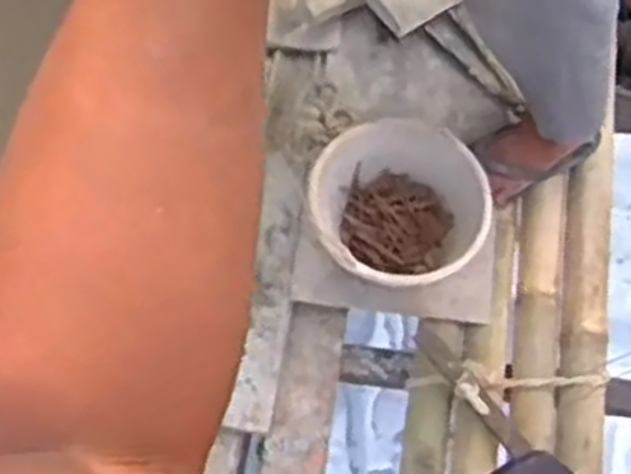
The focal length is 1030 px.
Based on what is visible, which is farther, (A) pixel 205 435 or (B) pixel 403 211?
(B) pixel 403 211

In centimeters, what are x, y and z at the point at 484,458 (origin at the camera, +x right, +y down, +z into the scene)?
(25.2, 32.6, 151.4)

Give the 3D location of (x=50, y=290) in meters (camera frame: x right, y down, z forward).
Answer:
(-0.075, 0.015, 0.300)

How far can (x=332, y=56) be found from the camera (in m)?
1.74

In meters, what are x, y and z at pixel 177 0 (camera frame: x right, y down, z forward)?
(-0.038, -0.065, 0.285)

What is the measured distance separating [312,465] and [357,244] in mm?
338

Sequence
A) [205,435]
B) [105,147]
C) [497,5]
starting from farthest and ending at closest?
[497,5] > [205,435] > [105,147]

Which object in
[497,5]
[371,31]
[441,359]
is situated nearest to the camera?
[497,5]

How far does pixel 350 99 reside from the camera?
68.95 inches

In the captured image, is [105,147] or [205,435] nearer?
[105,147]

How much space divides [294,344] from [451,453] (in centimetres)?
29.1

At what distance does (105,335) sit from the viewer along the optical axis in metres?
0.30

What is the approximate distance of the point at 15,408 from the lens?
30.2 cm

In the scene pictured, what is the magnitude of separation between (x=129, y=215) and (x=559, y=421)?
1.31m

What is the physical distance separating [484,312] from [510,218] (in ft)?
0.55

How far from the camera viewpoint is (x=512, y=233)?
1.62m

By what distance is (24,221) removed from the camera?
0.30 meters

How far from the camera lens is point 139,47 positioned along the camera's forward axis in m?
0.29

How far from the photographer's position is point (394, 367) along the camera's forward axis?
164.3 cm

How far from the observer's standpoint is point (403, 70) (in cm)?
176.9

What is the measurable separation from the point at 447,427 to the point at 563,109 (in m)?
0.49

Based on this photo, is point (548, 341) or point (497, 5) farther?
point (548, 341)

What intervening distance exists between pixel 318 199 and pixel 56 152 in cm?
120.9
